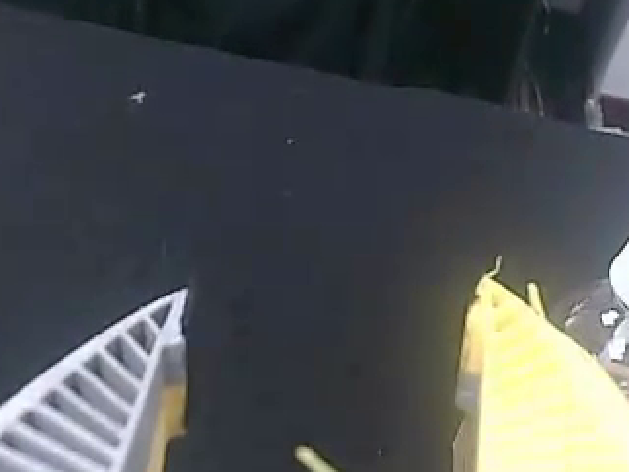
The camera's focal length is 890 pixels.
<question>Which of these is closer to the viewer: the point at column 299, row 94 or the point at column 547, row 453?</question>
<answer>The point at column 547, row 453 is nearer.</answer>
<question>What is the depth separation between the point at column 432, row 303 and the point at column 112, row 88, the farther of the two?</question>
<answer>That's about 7.4 centimetres.</answer>
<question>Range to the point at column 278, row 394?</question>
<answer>I'd estimate 30.9 centimetres.</answer>
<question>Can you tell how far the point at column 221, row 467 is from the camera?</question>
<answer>I'd estimate 28.6 centimetres.</answer>
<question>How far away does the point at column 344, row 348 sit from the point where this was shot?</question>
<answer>The camera is 32.9 centimetres from the point at column 344, row 348.</answer>
